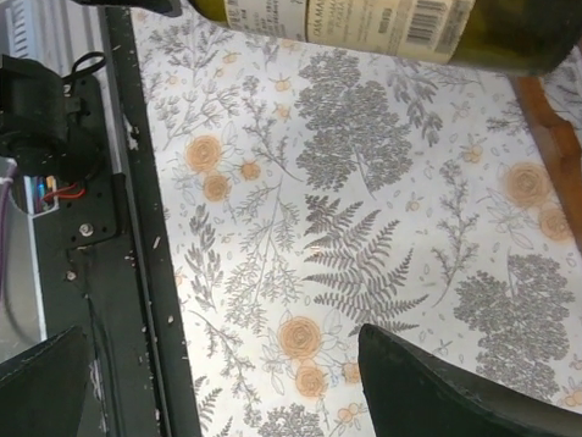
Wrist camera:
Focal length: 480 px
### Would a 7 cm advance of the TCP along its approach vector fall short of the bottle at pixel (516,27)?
Yes

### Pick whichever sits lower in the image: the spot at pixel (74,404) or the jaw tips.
The spot at pixel (74,404)

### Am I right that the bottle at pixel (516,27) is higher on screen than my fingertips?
Yes

